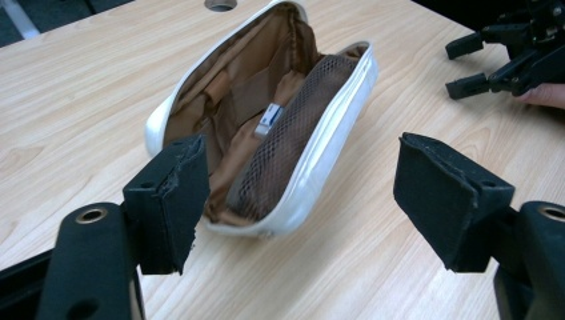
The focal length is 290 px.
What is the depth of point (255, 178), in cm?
20.4
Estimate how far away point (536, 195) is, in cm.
28.5
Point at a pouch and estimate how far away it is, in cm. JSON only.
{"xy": [269, 96], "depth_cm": 30.1}
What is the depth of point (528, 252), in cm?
6.1
